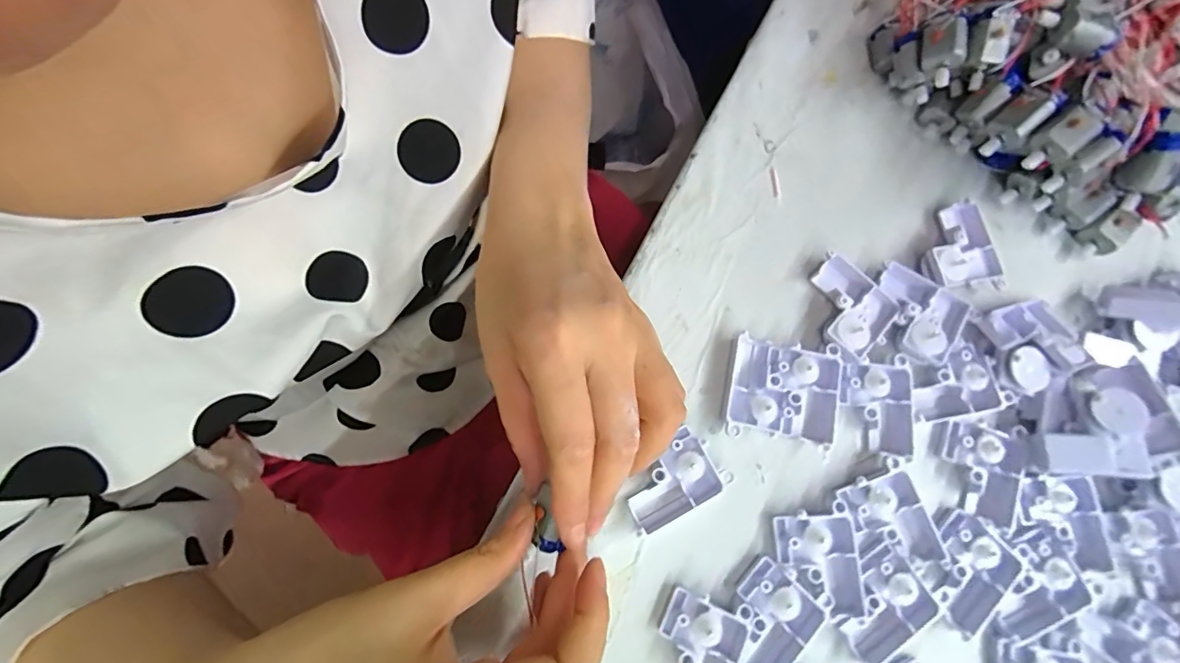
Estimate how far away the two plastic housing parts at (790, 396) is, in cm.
25.4
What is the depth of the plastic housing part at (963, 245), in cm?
27.5
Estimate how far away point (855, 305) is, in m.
0.26
